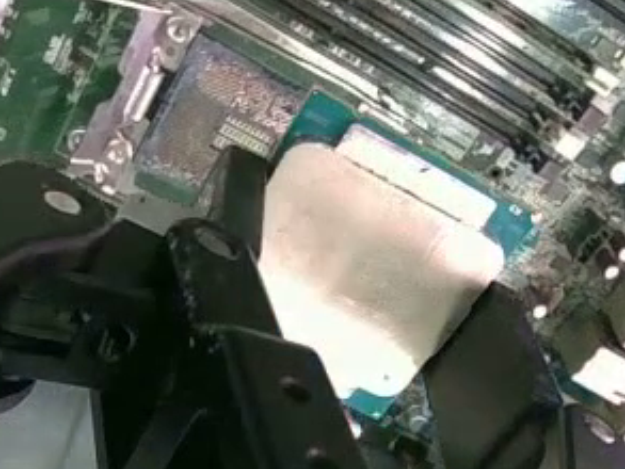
the surface at (129, 150) range from camera: 28 centimeters.
camera-nearest of the surface at (28, 427) and the surface at (478, 263): The surface at (478, 263).
depth to the surface at (195, 101): 28 centimeters.
which farther the surface at (239, 322) or the surface at (237, 60): The surface at (237, 60).
distance from camera to the surface at (126, 65): 26 centimeters.
real distance the surface at (129, 150) to the surface at (237, 60): 5 centimeters.
